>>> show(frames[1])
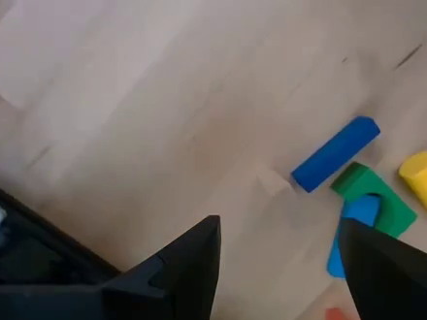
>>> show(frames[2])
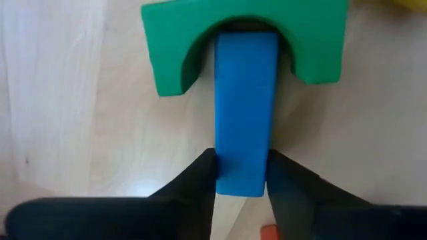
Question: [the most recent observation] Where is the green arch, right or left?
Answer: Right.

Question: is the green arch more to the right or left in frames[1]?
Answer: Right.

